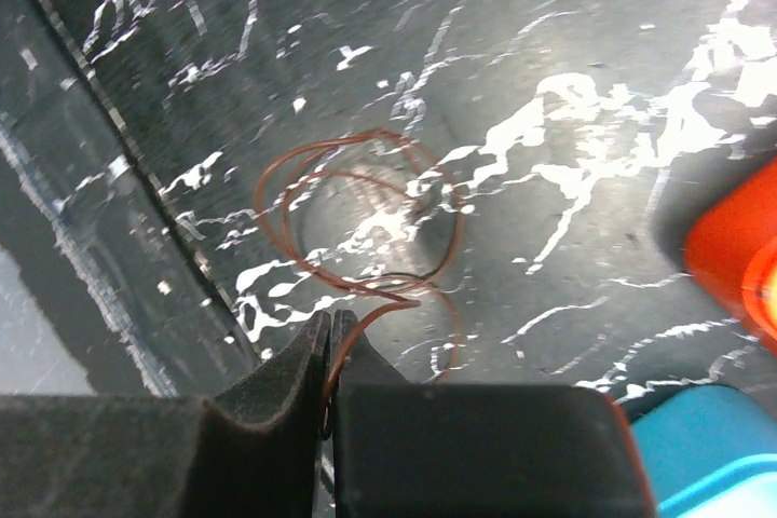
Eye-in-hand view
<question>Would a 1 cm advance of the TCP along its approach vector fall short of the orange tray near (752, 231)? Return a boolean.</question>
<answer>True</answer>
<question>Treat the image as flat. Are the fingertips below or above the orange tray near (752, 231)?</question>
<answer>Below</answer>
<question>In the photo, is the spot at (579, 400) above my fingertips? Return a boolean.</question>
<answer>False</answer>
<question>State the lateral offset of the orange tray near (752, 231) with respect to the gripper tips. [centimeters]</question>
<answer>Right 15.1 cm</answer>
